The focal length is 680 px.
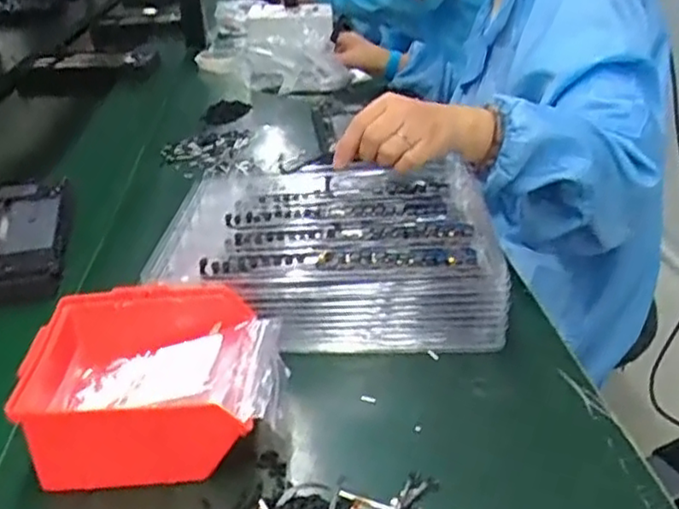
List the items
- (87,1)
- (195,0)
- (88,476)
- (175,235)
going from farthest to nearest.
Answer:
1. (87,1)
2. (195,0)
3. (175,235)
4. (88,476)

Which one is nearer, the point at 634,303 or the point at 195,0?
the point at 634,303

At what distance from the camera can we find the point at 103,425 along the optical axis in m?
0.377

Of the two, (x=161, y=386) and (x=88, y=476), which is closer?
(x=88, y=476)

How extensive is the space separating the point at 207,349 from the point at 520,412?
21.6 cm

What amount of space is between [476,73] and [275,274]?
0.430m

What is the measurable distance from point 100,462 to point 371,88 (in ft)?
2.528

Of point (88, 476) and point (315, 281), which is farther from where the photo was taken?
point (315, 281)

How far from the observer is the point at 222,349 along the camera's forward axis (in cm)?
46.1

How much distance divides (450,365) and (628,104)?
0.997 ft

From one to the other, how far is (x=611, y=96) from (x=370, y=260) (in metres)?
0.290

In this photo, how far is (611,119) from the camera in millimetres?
619

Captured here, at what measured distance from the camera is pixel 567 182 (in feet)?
1.952

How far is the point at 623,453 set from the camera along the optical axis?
16.51 inches

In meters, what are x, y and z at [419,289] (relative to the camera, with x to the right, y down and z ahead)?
(0.059, 0.026, 0.500)

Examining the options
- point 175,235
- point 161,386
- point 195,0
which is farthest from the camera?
point 195,0

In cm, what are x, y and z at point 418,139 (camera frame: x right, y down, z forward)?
(6.4, -9.4, 56.2)

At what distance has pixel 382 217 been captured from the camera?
22.39 inches

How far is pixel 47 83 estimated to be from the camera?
112.8 cm

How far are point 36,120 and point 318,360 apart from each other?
77.2cm

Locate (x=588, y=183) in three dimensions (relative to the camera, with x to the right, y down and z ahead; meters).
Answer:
(0.217, -0.062, 0.597)

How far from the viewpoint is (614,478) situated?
1.338 ft

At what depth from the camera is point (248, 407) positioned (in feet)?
1.293
